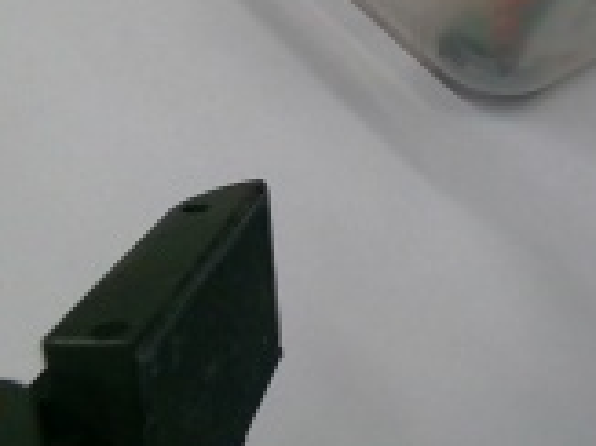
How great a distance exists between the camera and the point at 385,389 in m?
0.18

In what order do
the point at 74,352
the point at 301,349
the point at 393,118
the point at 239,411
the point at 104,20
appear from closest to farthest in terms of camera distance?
1. the point at 74,352
2. the point at 239,411
3. the point at 301,349
4. the point at 393,118
5. the point at 104,20

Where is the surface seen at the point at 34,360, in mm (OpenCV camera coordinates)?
(-53, 28, 183)

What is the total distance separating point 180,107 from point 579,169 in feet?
0.37

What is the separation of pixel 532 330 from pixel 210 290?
0.12 metres

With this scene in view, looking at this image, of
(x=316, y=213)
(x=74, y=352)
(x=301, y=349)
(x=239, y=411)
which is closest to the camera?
(x=74, y=352)

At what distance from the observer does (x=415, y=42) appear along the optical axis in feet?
0.77

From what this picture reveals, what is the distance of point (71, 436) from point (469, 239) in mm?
143

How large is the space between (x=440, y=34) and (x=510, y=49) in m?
0.02

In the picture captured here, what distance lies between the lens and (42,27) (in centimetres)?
24.8

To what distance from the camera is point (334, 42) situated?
0.808 ft

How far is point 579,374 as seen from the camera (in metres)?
0.18

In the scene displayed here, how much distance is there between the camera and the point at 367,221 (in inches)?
8.10

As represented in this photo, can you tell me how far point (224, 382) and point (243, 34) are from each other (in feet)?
0.58

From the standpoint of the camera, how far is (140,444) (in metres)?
0.07

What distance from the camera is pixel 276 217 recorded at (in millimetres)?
206

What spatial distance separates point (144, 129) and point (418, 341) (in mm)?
94

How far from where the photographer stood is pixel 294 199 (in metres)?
0.21

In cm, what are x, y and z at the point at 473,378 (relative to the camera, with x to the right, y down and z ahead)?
(4.0, 3.5, 18.0)

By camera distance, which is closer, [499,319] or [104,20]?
[499,319]

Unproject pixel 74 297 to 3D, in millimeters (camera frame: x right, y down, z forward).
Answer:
(-48, 16, 193)

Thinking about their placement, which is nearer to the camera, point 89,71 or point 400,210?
point 400,210
